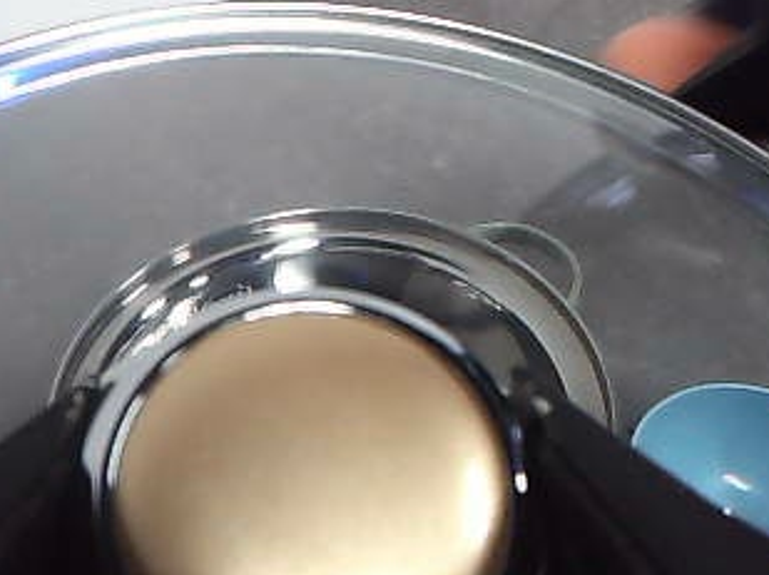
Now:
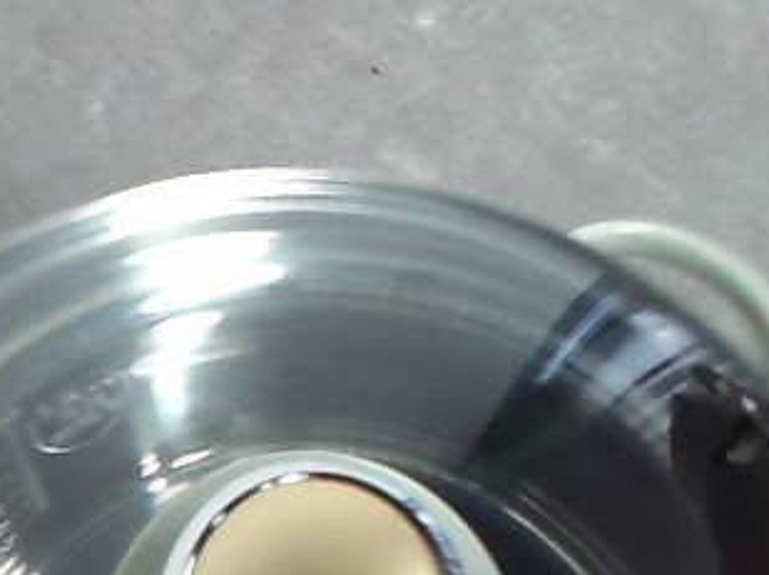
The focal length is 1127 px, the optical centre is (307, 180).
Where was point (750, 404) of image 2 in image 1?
on the gripper
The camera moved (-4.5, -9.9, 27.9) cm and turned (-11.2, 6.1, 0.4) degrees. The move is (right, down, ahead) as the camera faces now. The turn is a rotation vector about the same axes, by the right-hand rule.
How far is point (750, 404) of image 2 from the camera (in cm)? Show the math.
In image 1: it moves with the camera, so can't triangulate
Depth: about 11.7 cm
